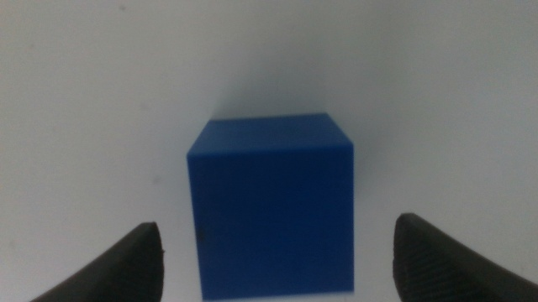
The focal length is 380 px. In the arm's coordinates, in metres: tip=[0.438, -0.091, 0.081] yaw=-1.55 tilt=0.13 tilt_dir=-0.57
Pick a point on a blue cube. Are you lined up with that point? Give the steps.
Blue cube: pixel (273, 204)
Spot straight below the gripper: (278, 235)
Offset right in the picture: about -0.002 m
Offset up in the picture: about 0.011 m
Picture right, in the arm's axes = (cos(yaw), sin(yaw)) = (cos(-1.55), sin(-1.55)) = (0.021, -1.000)
Picture up, in the arm's axes = (-sin(yaw), cos(yaw)) = (1.000, 0.021)
Move = offset right * picture right + offset up * picture up = -0.002 * (0.021, -1.000) + 0.011 * (1.000, 0.021) = (0.011, 0.002) m
Goal = tip + move = (0.438, -0.091) + (0.011, 0.002) = (0.449, -0.089) m
Distance to move = sqrt(0.011^2 + 0.002^2) = 0.011 m
Lined up (within 0.02 m)? 0.011 < 0.02, so yes
